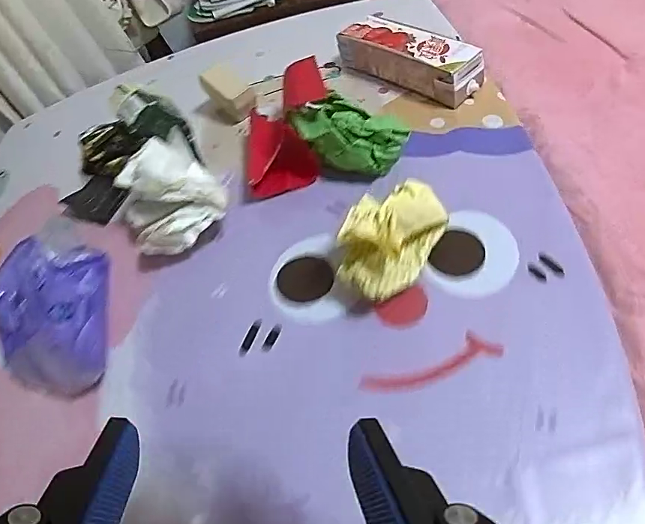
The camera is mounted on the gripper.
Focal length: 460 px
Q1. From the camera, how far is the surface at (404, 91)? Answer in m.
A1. ~0.410 metres.

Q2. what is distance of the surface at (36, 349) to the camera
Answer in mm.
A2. ~266 millimetres.

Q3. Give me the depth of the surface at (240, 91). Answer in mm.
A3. ~416 millimetres.

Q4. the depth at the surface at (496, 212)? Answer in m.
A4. ~0.308 metres.

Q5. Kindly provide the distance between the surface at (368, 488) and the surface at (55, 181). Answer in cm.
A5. ~52.4 centimetres.

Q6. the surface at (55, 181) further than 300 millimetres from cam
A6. Yes.

